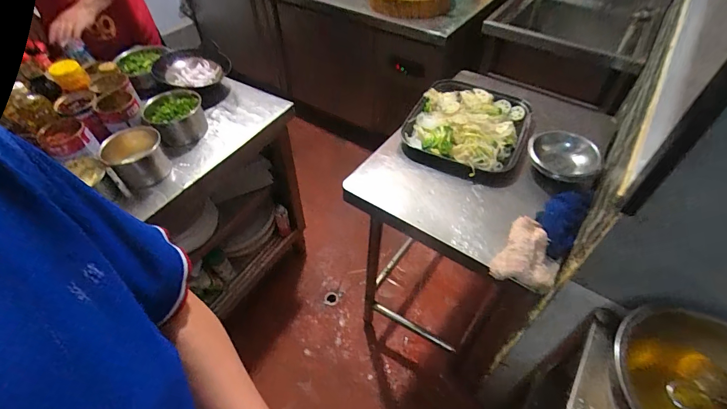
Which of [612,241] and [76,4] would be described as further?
[76,4]

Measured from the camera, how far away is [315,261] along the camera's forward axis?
174.2 centimetres

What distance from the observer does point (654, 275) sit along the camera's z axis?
62.7 cm

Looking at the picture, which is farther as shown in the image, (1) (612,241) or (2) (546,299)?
(2) (546,299)

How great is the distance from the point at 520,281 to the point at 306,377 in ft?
3.253

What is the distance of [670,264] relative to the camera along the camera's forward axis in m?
0.602

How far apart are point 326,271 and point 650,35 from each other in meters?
1.713

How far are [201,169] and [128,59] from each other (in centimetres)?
73.1

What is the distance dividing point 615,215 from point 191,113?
1.056 m

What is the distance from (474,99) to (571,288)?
62.2cm

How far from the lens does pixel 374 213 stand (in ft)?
2.897

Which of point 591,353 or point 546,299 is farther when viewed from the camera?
point 546,299

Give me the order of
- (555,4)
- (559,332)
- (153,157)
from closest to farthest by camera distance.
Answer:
(559,332)
(153,157)
(555,4)

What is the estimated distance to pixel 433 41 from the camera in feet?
5.347

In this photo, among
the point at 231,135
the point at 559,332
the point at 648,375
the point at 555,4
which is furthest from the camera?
the point at 555,4

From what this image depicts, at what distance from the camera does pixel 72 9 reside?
126.5 cm

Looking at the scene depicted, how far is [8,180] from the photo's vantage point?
0.289 metres

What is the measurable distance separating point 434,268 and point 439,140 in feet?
2.829

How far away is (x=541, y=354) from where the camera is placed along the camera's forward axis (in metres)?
0.928

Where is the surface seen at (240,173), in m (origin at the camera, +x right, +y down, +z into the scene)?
(-0.418, -0.105, 1.261)

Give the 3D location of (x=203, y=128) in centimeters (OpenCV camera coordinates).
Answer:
(-48.8, -23.3, 112.9)

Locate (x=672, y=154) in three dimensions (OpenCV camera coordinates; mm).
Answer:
(408, -66, 489)

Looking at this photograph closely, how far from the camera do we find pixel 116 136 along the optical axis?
3.175ft
